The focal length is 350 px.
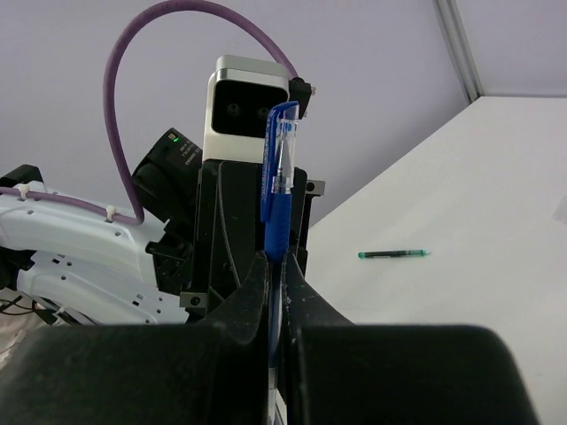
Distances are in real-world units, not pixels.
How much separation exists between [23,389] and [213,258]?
0.169 metres

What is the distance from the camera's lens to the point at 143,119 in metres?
0.644

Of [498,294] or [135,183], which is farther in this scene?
[498,294]

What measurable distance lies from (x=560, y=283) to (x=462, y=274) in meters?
0.103

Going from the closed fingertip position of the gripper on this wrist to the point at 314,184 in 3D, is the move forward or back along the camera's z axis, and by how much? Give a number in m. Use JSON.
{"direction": "forward", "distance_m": 0.071}

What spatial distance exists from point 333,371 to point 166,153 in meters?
0.262

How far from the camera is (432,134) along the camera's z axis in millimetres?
780

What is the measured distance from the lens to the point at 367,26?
0.718 metres

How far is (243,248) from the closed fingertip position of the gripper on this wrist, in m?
0.034

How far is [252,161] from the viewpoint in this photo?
0.215m

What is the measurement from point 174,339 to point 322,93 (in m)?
0.759

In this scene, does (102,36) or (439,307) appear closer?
(439,307)

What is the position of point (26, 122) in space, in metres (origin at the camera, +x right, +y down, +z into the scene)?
(-0.439, -0.156, 0.588)

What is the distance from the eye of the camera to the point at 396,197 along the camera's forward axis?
0.672 meters

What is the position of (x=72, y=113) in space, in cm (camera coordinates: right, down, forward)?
(-37.0, -17.6, 60.5)

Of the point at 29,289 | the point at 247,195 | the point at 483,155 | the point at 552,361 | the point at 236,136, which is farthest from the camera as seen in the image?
the point at 483,155

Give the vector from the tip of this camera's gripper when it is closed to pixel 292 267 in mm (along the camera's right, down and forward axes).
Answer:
(6, -1, -26)

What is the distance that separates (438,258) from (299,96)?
0.395 metres

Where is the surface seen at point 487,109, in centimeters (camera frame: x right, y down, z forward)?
(44.2, -22.4, 73.8)

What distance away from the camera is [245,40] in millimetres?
652

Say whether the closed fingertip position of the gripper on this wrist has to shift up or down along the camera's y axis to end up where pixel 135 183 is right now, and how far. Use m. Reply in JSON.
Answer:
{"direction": "up", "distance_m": 0.045}

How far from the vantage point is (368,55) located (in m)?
0.740

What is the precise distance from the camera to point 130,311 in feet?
1.385

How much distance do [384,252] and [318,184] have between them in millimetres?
379

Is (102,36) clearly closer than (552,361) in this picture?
No

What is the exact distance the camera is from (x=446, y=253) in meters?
0.500

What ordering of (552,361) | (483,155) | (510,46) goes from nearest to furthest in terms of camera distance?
(552,361), (483,155), (510,46)
